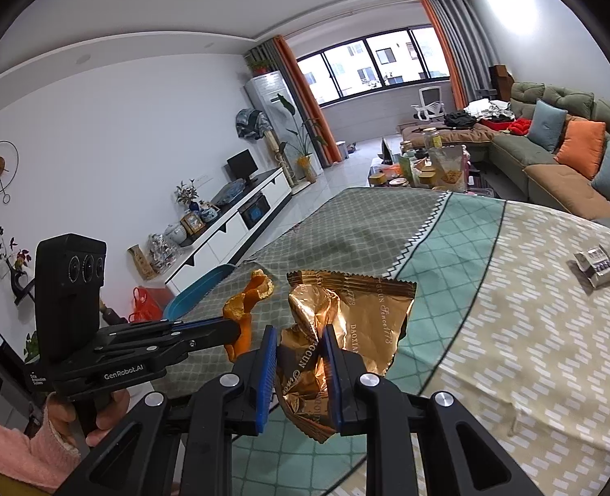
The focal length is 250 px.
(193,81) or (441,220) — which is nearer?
(441,220)

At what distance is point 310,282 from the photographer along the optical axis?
0.141 metres

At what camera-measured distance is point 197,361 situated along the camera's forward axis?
0.760 feet

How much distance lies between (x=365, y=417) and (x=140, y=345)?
13.4 centimetres

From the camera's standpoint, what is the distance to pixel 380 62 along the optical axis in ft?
10.893

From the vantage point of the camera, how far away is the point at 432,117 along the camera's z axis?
3.004 m

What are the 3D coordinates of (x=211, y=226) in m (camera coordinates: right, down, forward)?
(-0.743, -0.177, 1.897)

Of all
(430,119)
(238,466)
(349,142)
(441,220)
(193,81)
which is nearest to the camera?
(238,466)

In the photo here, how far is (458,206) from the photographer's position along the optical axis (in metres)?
0.280

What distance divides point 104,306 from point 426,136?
2393 mm

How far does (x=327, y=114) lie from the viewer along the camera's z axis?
163.48 inches

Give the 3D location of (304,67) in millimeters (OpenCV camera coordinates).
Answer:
(19, -3324, 3727)

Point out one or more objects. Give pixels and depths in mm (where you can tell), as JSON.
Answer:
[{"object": "orange peel", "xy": [247, 300], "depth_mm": 179}, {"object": "blue bin", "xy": [198, 292]}, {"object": "gold wrapper", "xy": [354, 311], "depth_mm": 132}]

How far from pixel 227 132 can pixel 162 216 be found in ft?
4.549

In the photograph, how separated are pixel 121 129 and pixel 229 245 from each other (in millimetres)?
1431

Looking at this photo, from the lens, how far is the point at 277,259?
339mm

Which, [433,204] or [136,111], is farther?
[136,111]

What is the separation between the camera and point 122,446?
3.7cm
